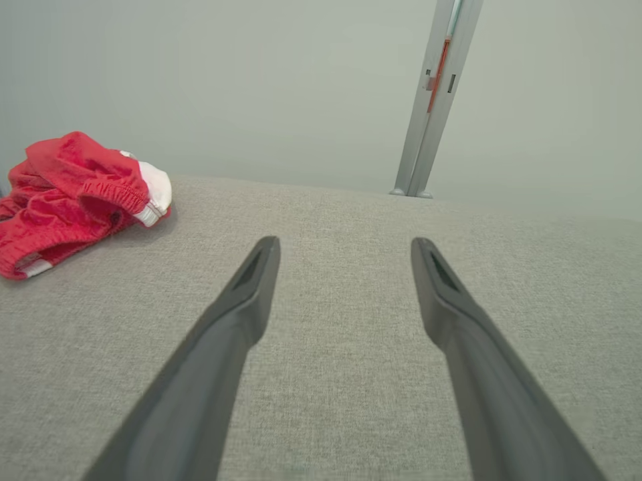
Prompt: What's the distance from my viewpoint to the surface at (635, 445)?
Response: 19.2 centimetres

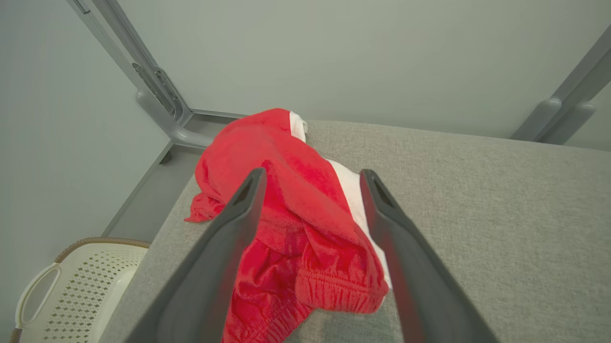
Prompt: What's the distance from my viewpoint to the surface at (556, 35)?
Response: 36.2 centimetres

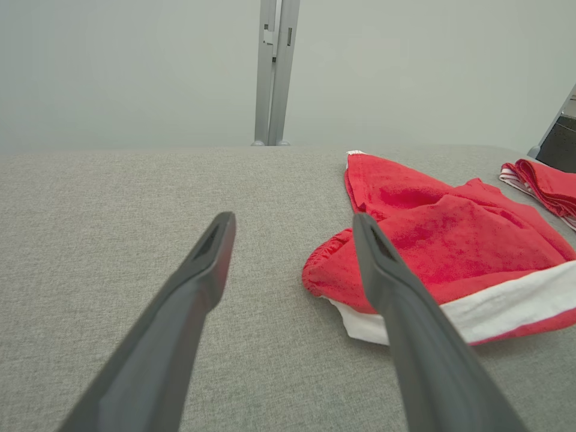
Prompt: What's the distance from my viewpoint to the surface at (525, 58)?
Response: 79.2 centimetres

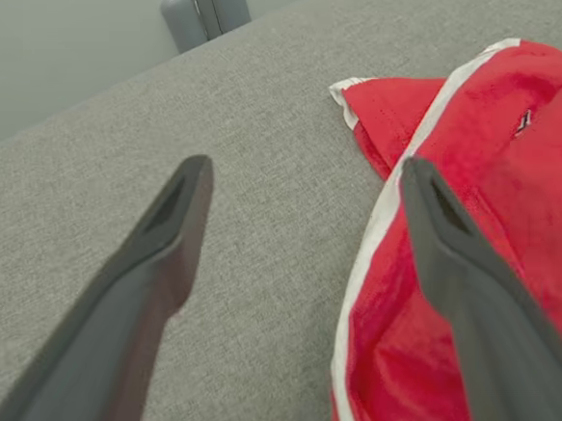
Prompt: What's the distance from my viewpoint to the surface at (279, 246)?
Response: 22.1 centimetres

